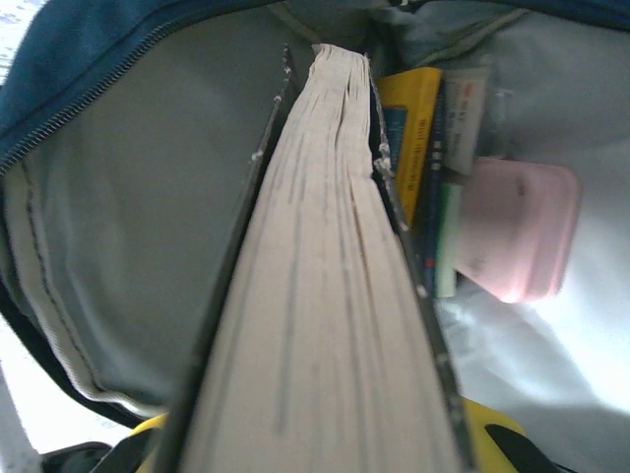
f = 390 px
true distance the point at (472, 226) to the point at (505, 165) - 5.0 cm.
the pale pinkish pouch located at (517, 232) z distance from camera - 24.9 cm.
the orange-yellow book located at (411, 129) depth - 33.1 cm.
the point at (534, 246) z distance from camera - 24.1 cm.
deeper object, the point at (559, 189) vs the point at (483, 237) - The point at (483, 237).
